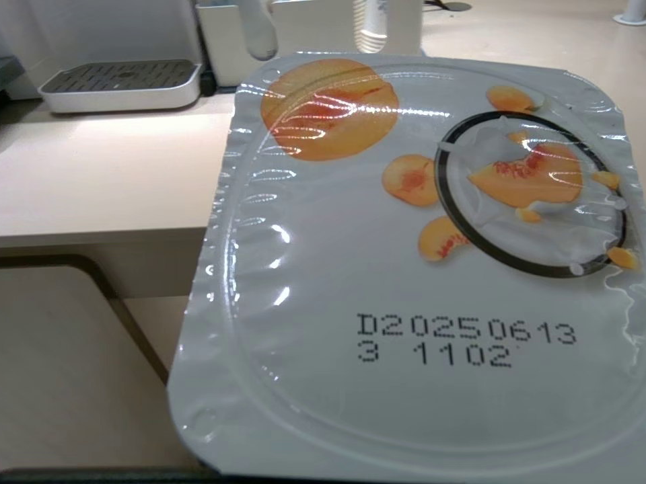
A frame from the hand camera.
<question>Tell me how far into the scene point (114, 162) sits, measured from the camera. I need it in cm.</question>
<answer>49</answer>
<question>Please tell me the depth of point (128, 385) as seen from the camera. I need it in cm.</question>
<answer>59</answer>
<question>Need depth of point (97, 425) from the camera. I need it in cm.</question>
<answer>67</answer>
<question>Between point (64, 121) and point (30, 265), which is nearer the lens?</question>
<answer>point (30, 265)</answer>
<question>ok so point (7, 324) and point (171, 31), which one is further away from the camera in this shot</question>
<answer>point (171, 31)</answer>
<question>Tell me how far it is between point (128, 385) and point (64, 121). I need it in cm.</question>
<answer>34</answer>
